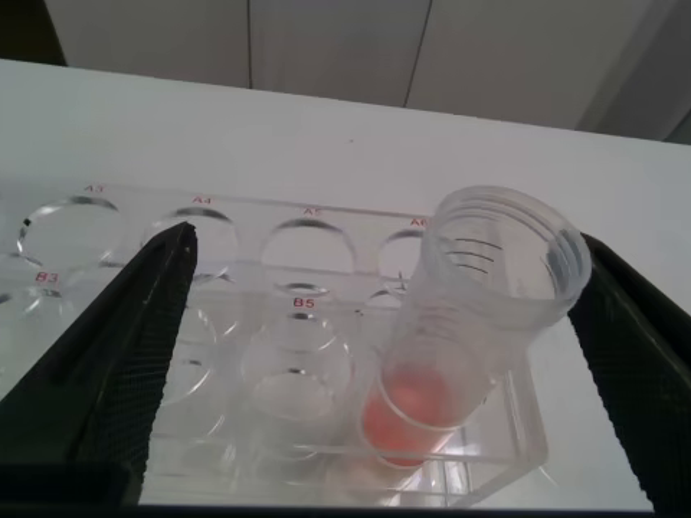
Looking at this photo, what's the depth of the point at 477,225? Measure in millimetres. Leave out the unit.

99

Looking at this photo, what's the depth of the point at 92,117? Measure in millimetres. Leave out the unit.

280

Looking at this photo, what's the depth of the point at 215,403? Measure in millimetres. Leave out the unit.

135

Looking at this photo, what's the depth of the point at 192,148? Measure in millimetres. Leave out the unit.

272

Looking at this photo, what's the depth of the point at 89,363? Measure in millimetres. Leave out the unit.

75

